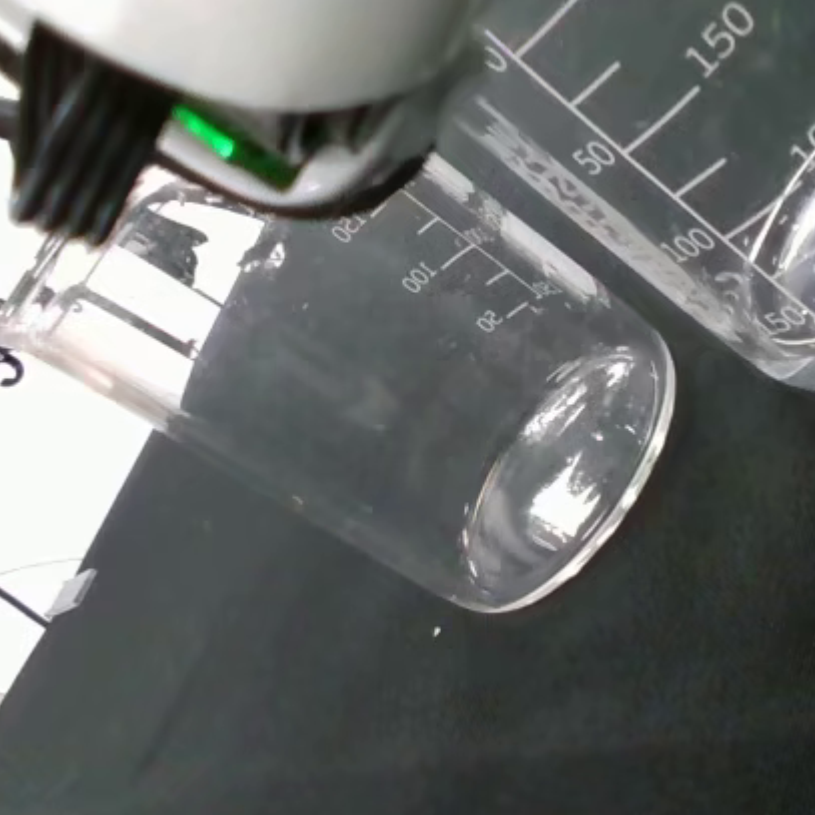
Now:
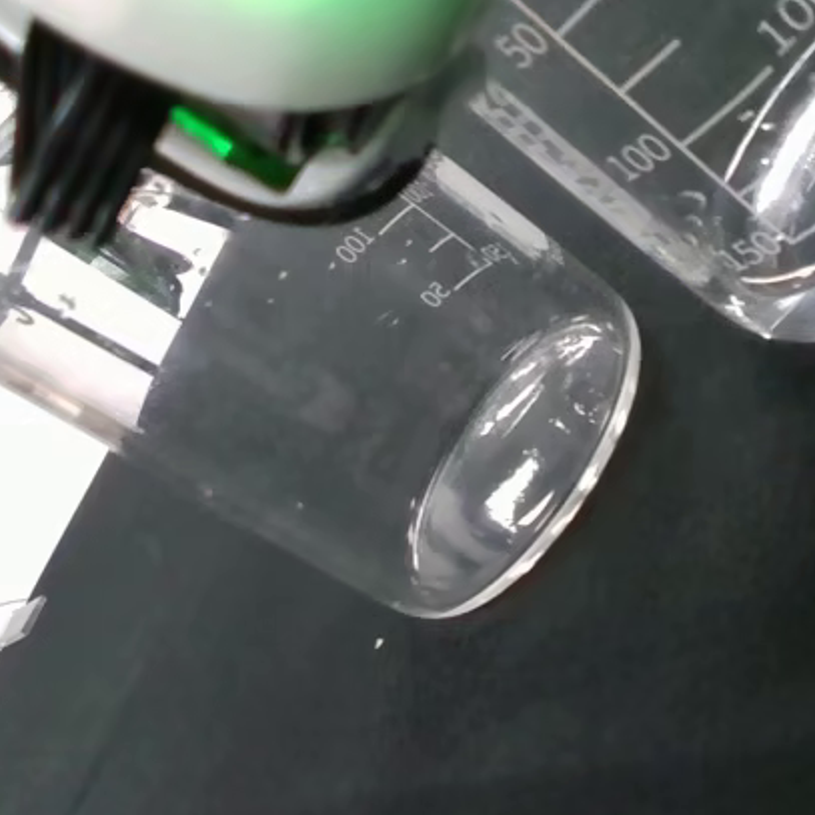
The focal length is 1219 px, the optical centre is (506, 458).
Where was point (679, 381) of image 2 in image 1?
[711, 413]
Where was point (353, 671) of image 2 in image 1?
[412, 656]
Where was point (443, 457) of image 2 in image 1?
[493, 466]
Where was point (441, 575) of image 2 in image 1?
[494, 574]
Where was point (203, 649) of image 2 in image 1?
[264, 628]
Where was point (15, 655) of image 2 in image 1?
[66, 625]
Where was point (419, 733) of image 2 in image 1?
[477, 713]
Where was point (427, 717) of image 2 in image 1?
[484, 700]
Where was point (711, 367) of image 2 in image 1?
[740, 403]
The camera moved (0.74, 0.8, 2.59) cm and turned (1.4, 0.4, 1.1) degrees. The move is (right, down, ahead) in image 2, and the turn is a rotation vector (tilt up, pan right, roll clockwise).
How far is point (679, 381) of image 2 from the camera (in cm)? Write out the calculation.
Match in image 1: (711, 413)
Lens distortion: small
Without the rotation = (711, 413) rotated by (-1.4, -0.4, -1.1) degrees = (702, 439)
Shift in y = 439 - 381 = 58 px
Pixels from centre = 439 - 458 = -19 px
Depth = (focal length * move down - pixels from centre * move ahead) / shift = (1219 * 0.8 - (-19) * 2.59) / 58 = (975.2 - (-49.21)) / 58 = 1024.41 / 58 = 17.7 cm
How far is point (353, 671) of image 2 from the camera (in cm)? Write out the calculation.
Match in image 1: (412, 656)
Lens distortion: small
Without the rotation = (412, 656) rotated by (-1.4, -0.4, -1.1) degrees = (407, 689)
Shift in x = 407 - 353 = 54 px
Pixels from centre = 407 - 506 = -99 px
Depth = (focal length * move right - pixels from centre * move ahead) / shift = (1219 * 0.74 - (-99) * 2.59) / 54 = (902.06 - (-256.41)) / 54 = 1158.47 / 54 = 21.5 cm
